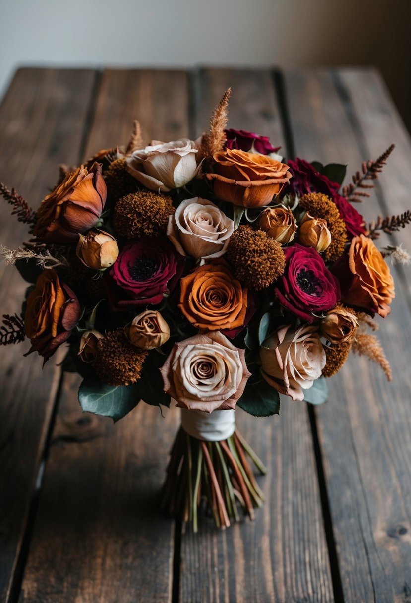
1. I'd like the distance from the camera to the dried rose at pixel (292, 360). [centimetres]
64.9 centimetres, roughly.
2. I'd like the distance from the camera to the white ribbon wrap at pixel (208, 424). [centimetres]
74.7 centimetres, roughly.
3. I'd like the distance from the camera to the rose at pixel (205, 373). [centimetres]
63.5 centimetres, roughly.
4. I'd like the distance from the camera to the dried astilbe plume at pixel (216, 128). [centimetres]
67.8 centimetres, roughly.
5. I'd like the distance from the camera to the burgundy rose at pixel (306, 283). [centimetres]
65.4 centimetres, roughly.
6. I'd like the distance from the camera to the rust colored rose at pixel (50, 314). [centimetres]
64.5 centimetres, roughly.
